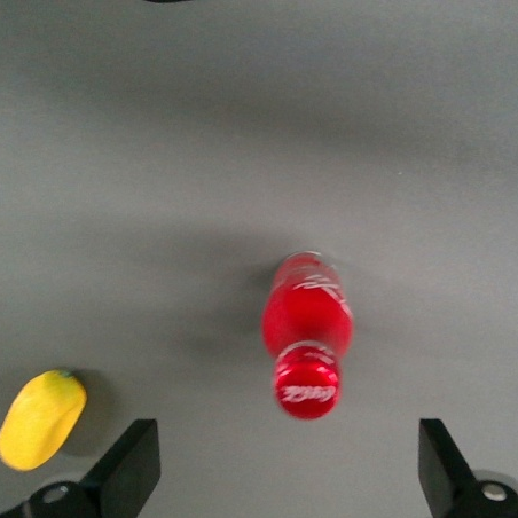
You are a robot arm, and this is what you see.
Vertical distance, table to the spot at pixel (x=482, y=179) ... 0.000 meters
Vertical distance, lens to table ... 0.335 meters
